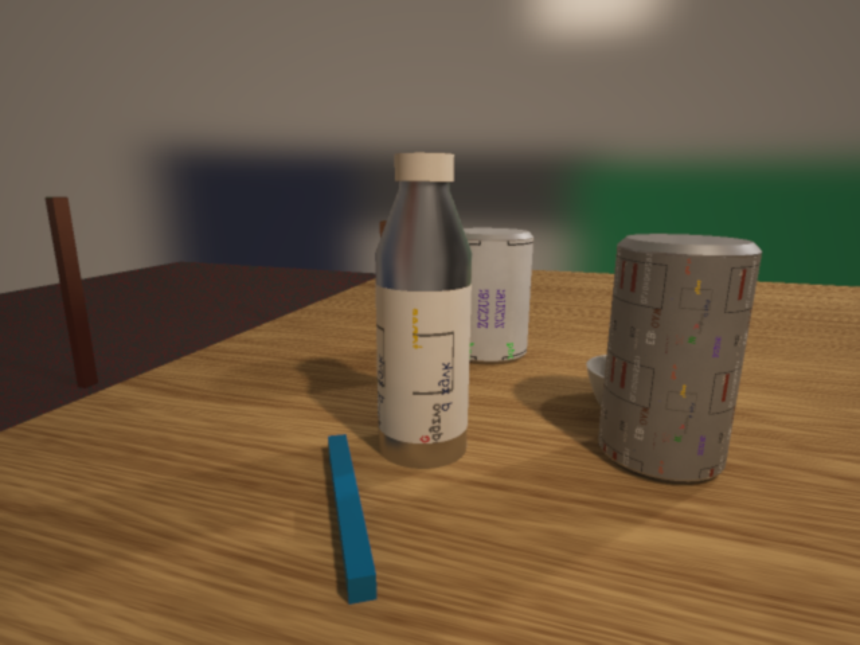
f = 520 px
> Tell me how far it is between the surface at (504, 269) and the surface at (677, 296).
Approximately 18.9 centimeters
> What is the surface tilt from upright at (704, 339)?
Approximately 0 deg
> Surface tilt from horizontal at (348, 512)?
Approximately 0 deg
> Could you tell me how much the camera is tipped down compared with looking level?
Approximately 15 deg
